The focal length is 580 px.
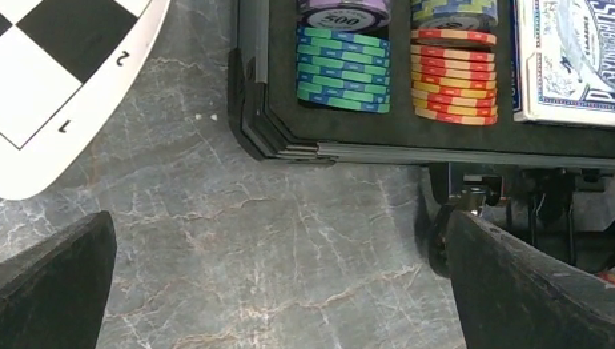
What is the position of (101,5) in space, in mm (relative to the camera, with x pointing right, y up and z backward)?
(-89, 73, -244)

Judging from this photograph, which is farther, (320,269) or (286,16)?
(320,269)

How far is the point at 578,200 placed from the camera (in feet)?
1.110

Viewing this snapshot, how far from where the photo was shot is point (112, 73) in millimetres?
239

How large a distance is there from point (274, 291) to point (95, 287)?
14.3 centimetres

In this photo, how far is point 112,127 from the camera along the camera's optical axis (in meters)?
0.246

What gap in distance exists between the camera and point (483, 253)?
12.4 centimetres

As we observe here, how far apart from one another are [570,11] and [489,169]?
0.081 m

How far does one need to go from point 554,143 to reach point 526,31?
5.2 centimetres

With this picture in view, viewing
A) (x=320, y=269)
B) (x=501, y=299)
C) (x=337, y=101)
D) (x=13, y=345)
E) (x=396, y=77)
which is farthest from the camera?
(x=320, y=269)

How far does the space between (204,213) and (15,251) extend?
79 mm

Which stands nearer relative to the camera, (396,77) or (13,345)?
(13,345)

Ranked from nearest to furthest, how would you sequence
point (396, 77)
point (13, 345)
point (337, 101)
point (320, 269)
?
point (13, 345), point (337, 101), point (396, 77), point (320, 269)

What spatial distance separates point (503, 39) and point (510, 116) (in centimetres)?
3.5

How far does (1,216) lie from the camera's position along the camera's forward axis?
22.7cm

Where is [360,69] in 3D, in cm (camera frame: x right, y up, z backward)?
(2.0, 3.9, -21.7)

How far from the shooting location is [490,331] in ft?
0.395

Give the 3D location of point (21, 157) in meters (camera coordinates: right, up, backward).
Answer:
(-0.117, 0.007, -0.230)

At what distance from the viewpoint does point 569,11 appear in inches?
10.24

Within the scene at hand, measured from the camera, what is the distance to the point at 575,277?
0.102 metres

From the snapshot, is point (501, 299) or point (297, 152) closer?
point (501, 299)

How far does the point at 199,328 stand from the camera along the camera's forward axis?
254 millimetres

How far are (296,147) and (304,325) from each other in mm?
96
